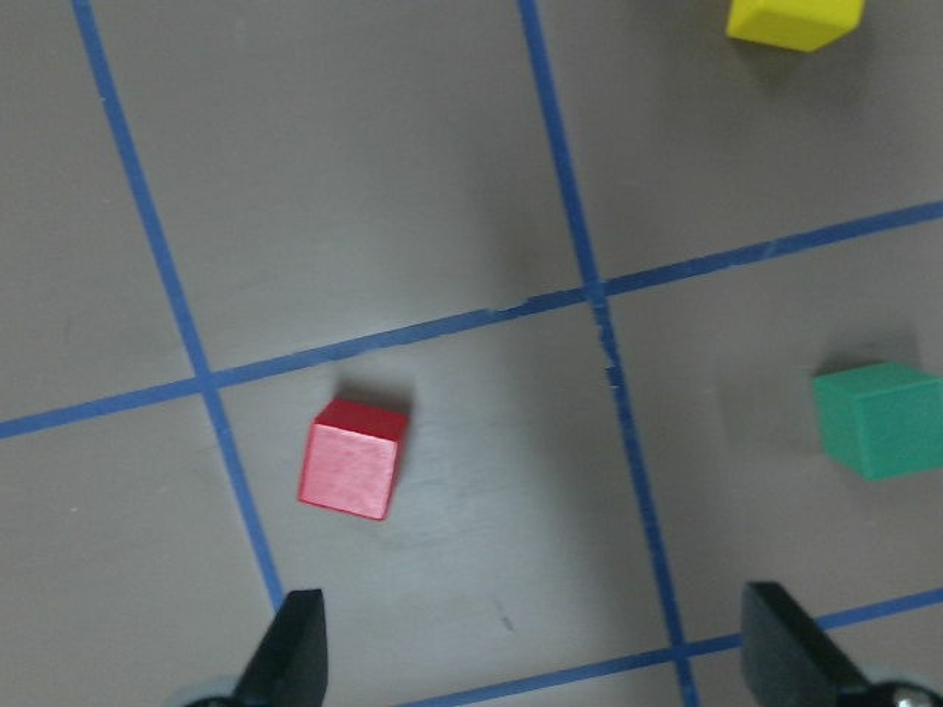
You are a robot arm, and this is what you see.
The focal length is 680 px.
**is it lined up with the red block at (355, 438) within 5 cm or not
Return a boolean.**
false

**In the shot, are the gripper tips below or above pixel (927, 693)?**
above

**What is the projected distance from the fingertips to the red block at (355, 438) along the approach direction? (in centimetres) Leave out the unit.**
20.4

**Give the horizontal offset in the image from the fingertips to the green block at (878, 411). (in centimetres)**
right: 19.9

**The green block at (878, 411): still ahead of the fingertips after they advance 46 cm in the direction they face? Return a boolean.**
false

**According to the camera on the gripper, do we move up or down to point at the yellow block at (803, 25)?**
up

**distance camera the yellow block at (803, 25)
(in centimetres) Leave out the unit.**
33.8

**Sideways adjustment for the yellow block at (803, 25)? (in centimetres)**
right: 14.9

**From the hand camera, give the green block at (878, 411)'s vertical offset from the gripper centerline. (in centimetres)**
up: 0.5

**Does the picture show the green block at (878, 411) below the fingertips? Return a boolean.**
false

